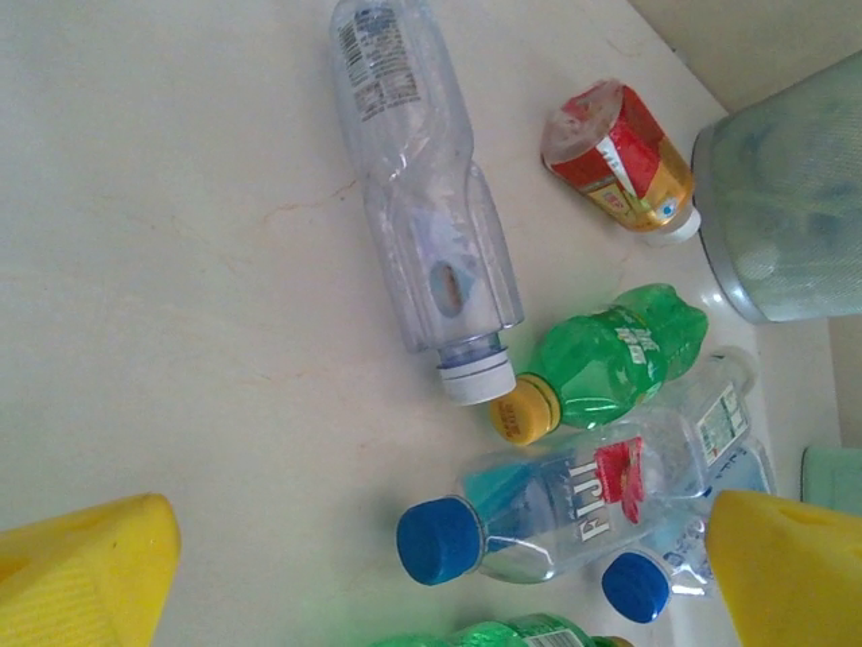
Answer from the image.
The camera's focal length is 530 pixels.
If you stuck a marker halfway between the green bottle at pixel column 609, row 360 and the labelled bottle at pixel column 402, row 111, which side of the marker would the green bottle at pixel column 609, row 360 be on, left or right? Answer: right
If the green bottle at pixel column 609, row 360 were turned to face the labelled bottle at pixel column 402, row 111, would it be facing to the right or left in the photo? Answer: left
